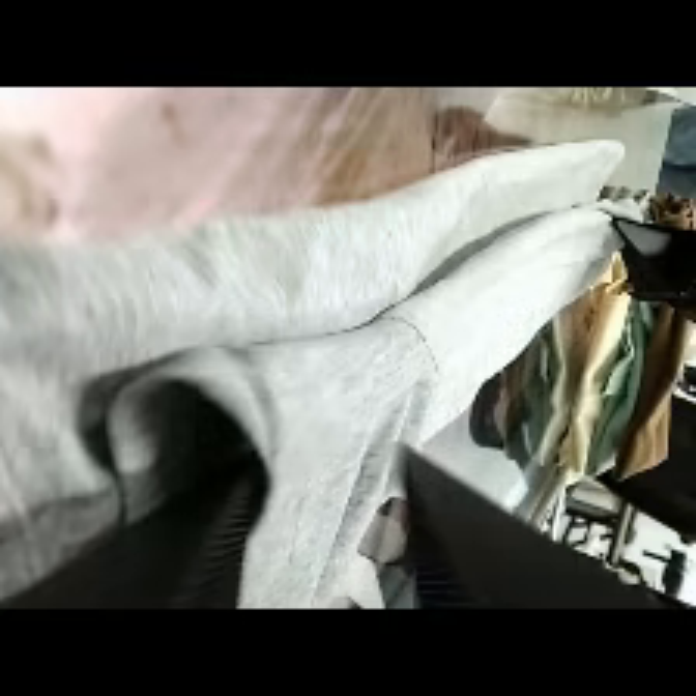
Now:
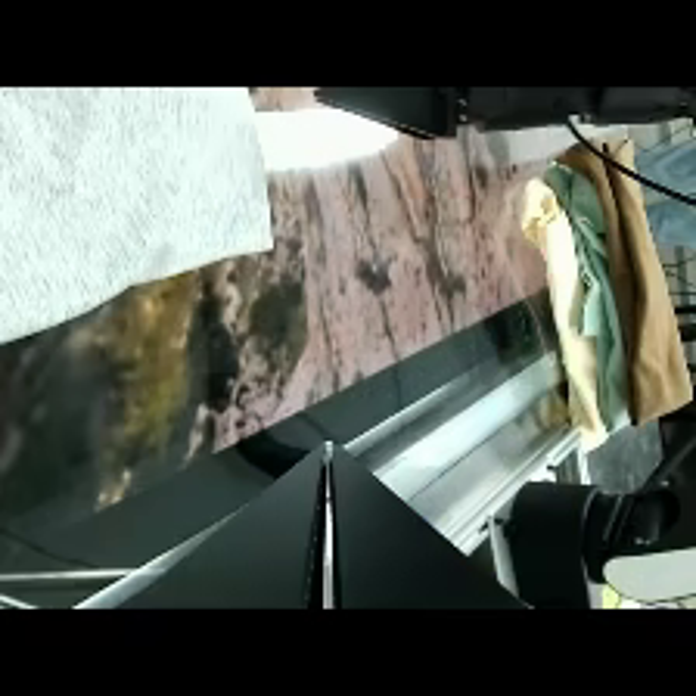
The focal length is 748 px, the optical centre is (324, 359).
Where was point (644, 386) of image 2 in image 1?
[639, 449]
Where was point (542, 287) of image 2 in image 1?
[577, 341]
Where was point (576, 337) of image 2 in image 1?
[594, 394]
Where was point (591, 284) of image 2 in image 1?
[627, 353]
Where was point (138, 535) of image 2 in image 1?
out of view
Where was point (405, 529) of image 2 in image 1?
on the gripper
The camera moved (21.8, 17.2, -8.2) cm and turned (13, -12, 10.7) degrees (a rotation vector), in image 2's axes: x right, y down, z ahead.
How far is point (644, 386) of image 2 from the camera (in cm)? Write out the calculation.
Same point in image 1: (639, 449)
Lens distortion: small
Corrected for the turn = (639, 449) rotated by (-13, 12, -10.7) degrees = (898, 563)
Parallax in x = 898 - 644 = 254 px
Pixels from centre = 898 - 324 = 574 px
Depth = (focal length × move right - pixels from centre × move ahead) / parallax = (748 × 21.8 - 574 × (-8.2)) / 254 = (16306.4 - (-4706.8)) / 254 = 21013.2 / 254 = 82.7 cm
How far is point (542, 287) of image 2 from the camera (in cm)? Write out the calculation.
Same point in image 1: (577, 341)
Lens distortion: small
Corrected for the turn = (577, 341) rotated by (-13, 12, -10.7) degrees = (781, 451)
Parallax in x = 781 - 542 = 239 px
Pixels from centre = 781 - 324 = 457 px
Depth = (focal length × move right - pixels from centre × move ahead) / parallax = (748 × 21.8 - 457 × (-8.2)) / 239 = (16306.4 - (-3747.4)) / 239 = 20053.8 / 239 = 83.9 cm
